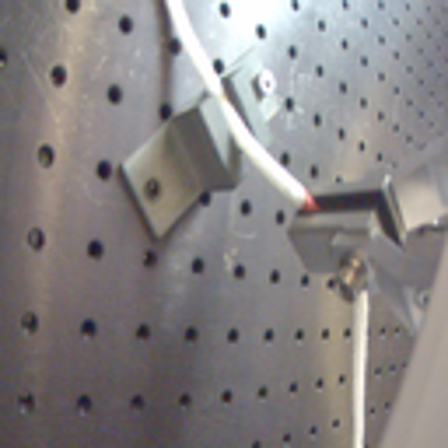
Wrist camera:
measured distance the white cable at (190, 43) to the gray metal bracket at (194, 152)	3.6 cm.
